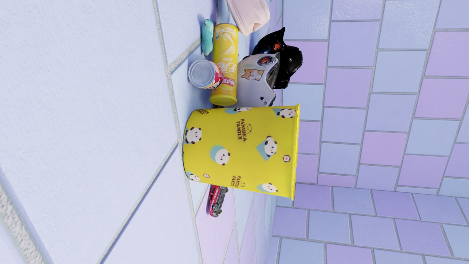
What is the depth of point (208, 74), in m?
0.774
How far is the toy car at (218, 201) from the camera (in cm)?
101.0
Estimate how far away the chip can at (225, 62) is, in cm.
90.3
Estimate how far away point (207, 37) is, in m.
0.845
